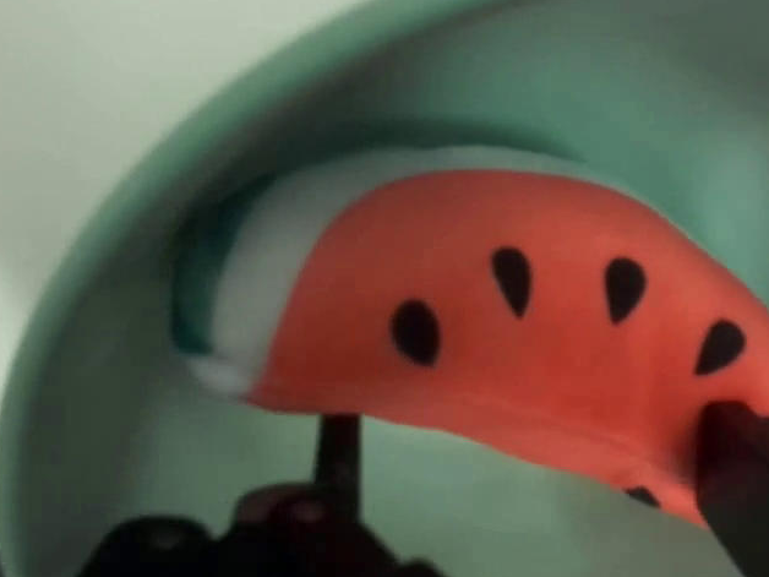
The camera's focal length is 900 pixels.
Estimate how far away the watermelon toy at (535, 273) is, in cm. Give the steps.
True size: about 5.0 cm
Opposite edges: (491, 445), (565, 162)
Apparent size = sqrt((565 - 491)^2 + (445 - 162)^2) = 293 px
Distance from the camera = focal length * true size / apparent size = 900 * 5.0 / 293 = 15.4 cm
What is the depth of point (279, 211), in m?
0.14
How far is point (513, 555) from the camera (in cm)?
20.0
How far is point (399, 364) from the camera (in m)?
0.14
